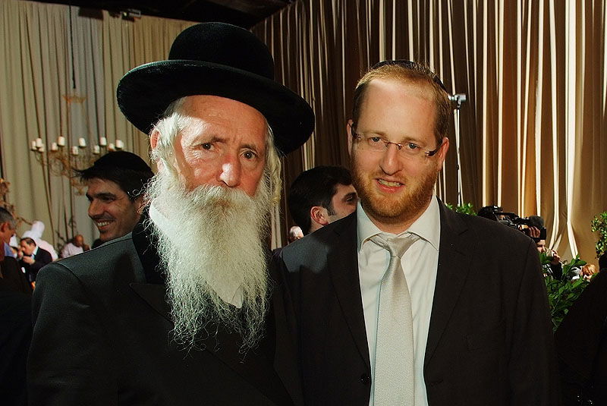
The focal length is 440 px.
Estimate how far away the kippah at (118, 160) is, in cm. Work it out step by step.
Edges: (93, 164), (151, 169)
Actual size ~ 16.5 cm
Apparent size = sqrt((151 - 93)**2 + (169 - 164)**2) = 58 px
Depth = focal length * actual size / apparent size = 440 * 16.5 / 58 = 125.2 cm
